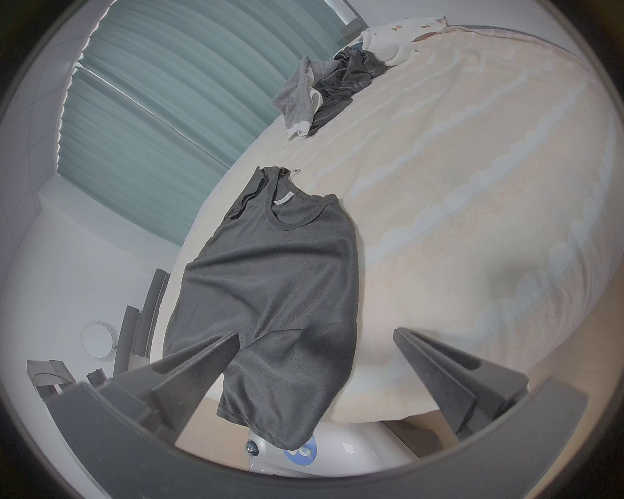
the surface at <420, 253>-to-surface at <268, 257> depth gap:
11.3 cm
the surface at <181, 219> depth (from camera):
192.7 cm
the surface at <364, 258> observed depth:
12.8 cm
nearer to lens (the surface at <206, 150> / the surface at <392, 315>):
the surface at <392, 315>
